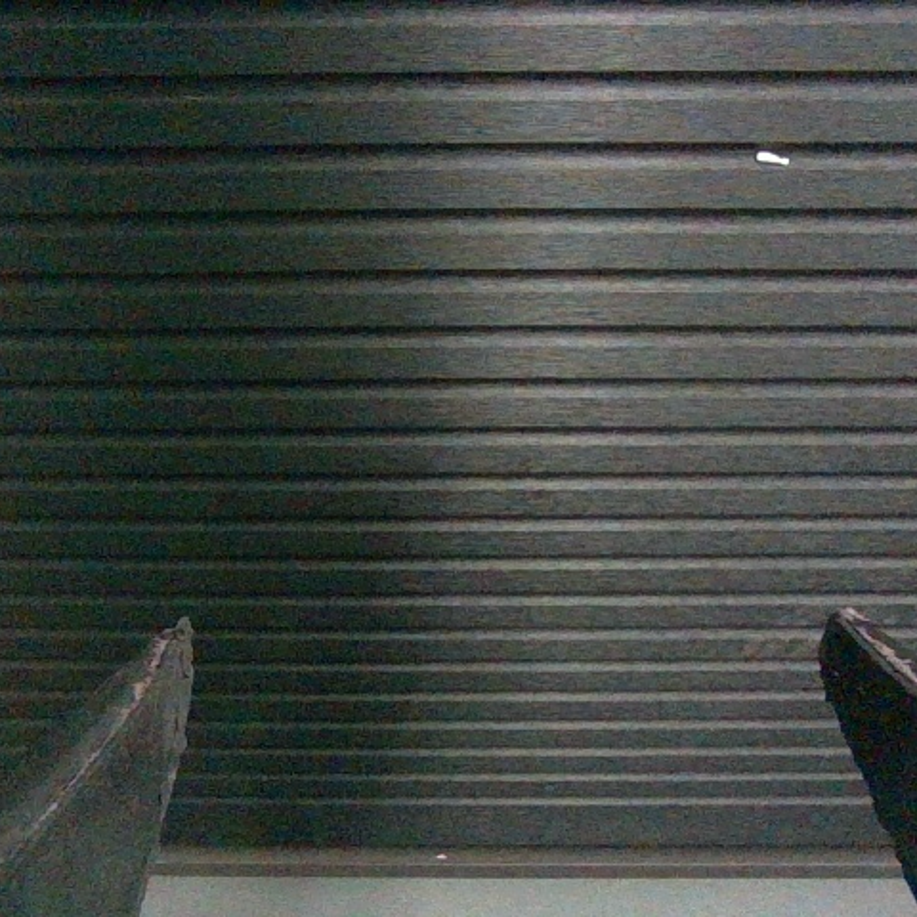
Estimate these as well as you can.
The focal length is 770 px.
the small white fleck at (772,159) lateral side	Right
tool-frame up/down offset to the small white fleck at (772,159)	Up 30 millimetres
fingertips to the small white fleck at (772,159) along approach axis	222 millimetres
